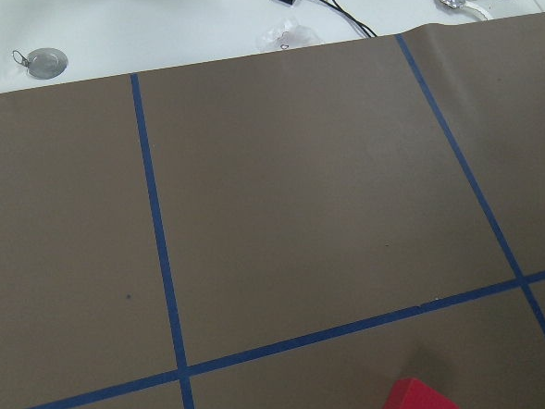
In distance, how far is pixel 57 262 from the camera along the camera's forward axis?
485 mm

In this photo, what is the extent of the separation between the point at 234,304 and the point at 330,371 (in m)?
0.125

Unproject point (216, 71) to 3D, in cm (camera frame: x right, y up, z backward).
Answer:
(-7.9, 19.0, -61.3)

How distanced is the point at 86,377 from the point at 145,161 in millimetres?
258

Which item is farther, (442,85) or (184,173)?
(442,85)

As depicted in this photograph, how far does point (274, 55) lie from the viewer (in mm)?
633

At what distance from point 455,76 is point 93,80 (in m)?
0.521

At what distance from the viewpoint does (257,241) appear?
513mm

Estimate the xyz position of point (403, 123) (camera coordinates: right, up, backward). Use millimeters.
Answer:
(182, 113, -599)

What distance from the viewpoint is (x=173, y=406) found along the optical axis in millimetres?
434

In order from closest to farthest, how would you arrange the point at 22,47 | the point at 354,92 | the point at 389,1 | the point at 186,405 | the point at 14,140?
the point at 186,405 < the point at 14,140 < the point at 354,92 < the point at 22,47 < the point at 389,1

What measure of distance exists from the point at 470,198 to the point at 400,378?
24.8cm

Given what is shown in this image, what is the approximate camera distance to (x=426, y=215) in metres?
0.543

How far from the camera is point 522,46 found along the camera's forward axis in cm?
67.7

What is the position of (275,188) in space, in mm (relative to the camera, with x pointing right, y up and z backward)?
(3, 21, -544)

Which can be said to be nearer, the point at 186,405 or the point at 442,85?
the point at 186,405

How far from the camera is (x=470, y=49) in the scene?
0.666 metres

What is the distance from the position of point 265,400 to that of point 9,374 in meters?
0.263

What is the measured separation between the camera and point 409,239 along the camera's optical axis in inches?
20.79

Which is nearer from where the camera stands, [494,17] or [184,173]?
[184,173]

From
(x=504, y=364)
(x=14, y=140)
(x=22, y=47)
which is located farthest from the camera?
(x=22, y=47)

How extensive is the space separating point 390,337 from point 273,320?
131mm

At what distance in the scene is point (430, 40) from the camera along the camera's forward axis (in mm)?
665
